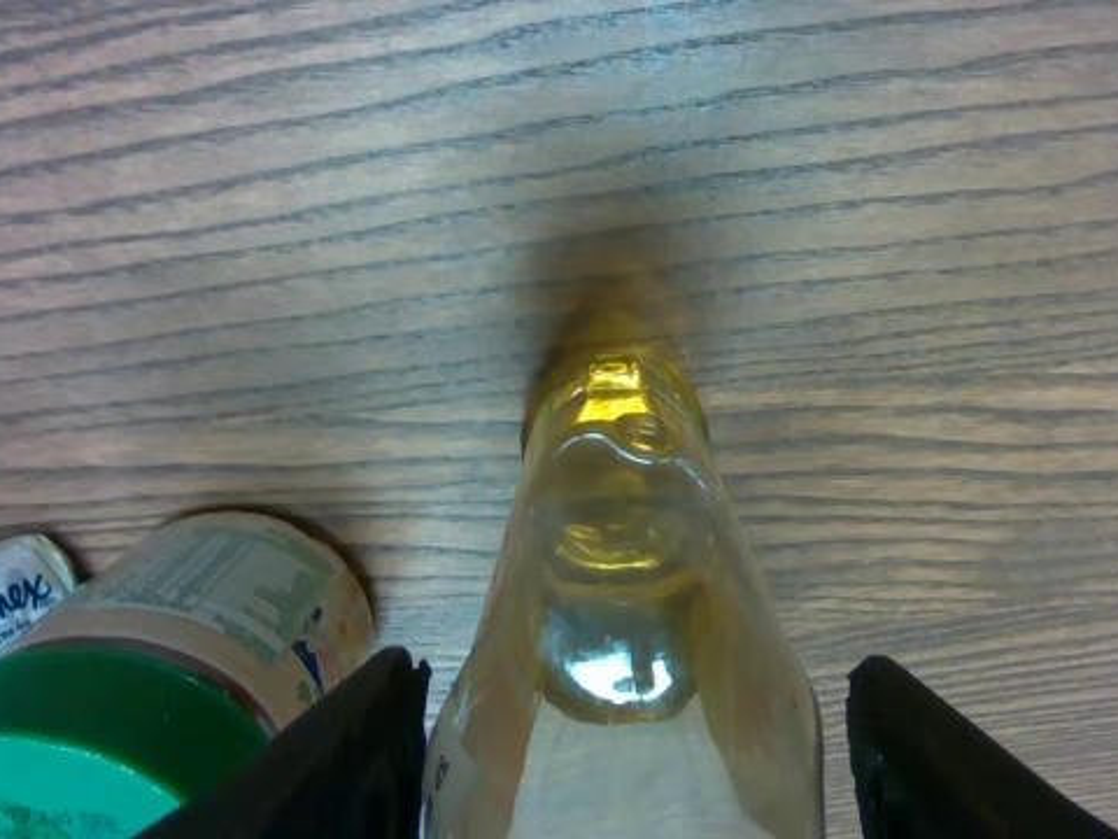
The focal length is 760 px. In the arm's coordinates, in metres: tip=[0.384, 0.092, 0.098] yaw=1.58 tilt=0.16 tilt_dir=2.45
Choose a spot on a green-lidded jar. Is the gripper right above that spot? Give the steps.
Green-lidded jar: pixel (129, 677)
Spot straight below the gripper: (617, 429)
Gap right in the image ≈ -0.087 m
Gap up in the image ≈ -0.020 m
Image right, in the arm's axes = (cos(yaw), sin(yaw)) = (cos(1.58), sin(1.58)) = (-0.009, 1.000)
Image up, in the arm's axes = (-sin(yaw), cos(yaw)) = (-1.000, -0.009)
Move = gap right × image right + gap up × image up = -0.087 × (-0.009, 1.000) + (-0.020) × (-1.000, -0.009) = (0.021, -0.087) m
New position = tip + move = (0.384, 0.092) + (0.021, -0.087) = (0.405, 0.005) m
Length of the move = √(0.021² + (-0.087)²) = 0.089 m
Lined up (within 0.02 m)? 0.089 ≥ 0.02, so no
